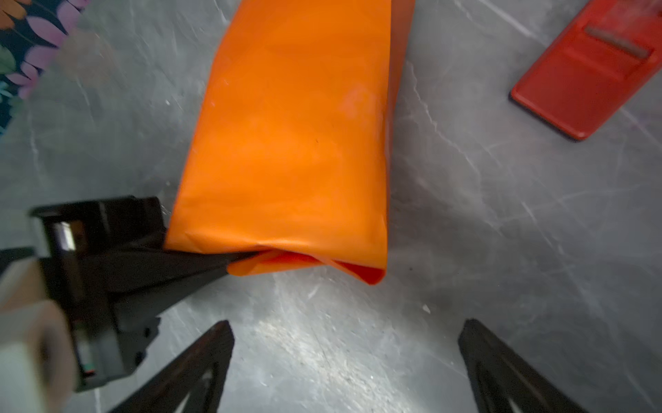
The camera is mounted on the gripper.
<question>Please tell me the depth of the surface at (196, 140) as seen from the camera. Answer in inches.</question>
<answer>Approx. 6.0 in</answer>
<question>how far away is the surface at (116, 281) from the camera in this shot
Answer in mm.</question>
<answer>Approx. 132 mm</answer>
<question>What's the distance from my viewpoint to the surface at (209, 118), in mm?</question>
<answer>Approx. 153 mm</answer>
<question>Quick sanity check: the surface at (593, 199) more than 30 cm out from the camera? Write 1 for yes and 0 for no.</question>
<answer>0</answer>
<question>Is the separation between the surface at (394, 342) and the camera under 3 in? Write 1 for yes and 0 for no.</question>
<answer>0</answer>
